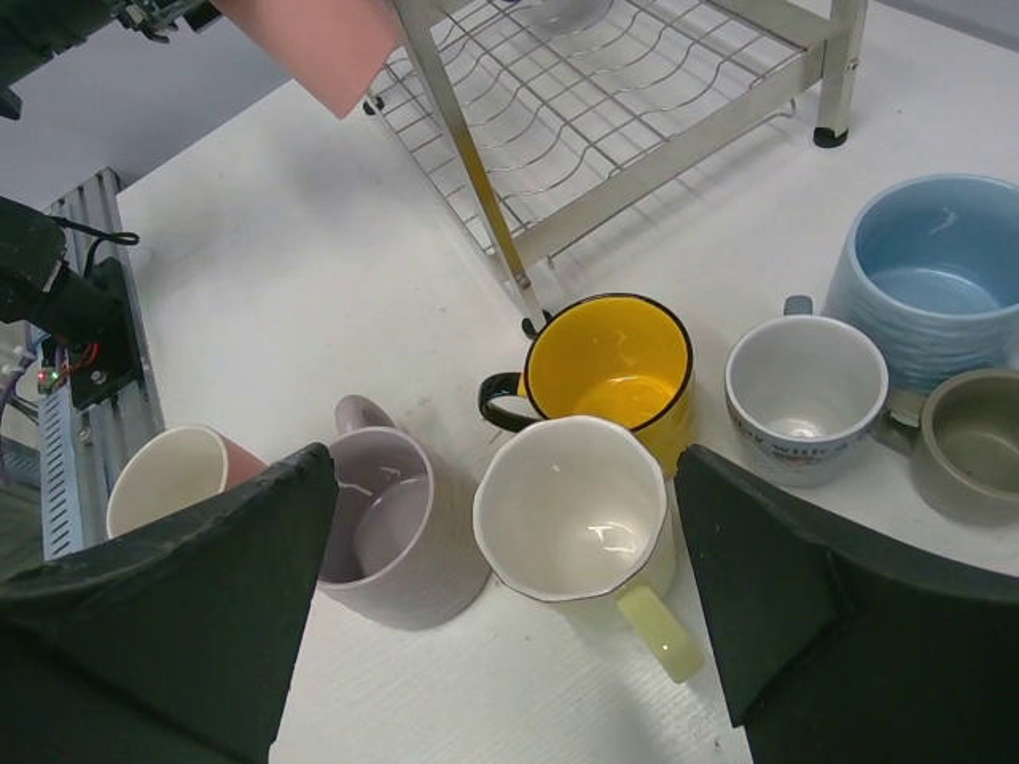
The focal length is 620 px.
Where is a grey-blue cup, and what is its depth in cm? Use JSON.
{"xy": [925, 279], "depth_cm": 36.4}
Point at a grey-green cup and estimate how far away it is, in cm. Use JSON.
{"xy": [957, 433], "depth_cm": 31.9}
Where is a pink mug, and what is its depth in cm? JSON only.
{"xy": [188, 462], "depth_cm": 38.4}
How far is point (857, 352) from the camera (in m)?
0.286
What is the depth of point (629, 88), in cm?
55.7
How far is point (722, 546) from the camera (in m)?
0.119
